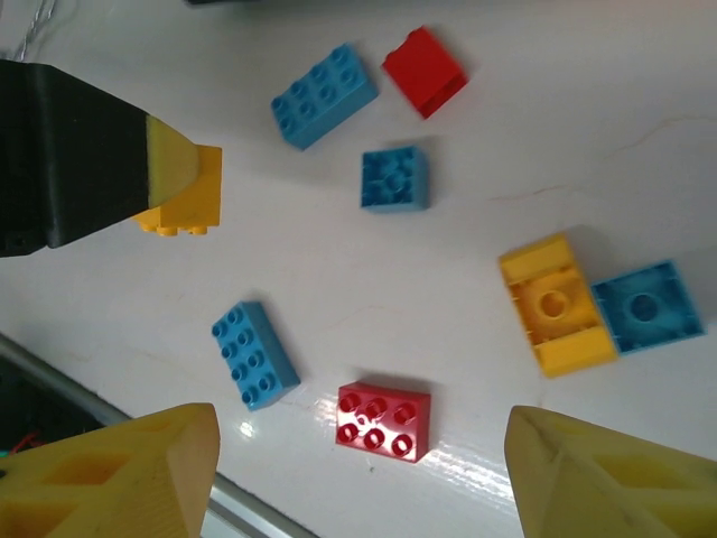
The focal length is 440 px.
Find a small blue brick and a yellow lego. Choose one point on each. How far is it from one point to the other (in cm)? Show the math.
Small blue brick: at (252, 352), depth: about 27.5 cm
Yellow lego: at (568, 336), depth: about 18.8 cm
Gap across the image: about 15.8 cm
Depth gap = 27.5 - 18.8 = 8.7 cm
Distance = sqrt(gap across the image^2 + depth gap^2) = sqrt(15.8^2 + 8.7^2) = 18.0 cm
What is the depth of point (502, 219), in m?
0.228
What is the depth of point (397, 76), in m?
0.247
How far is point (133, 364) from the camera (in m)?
0.360
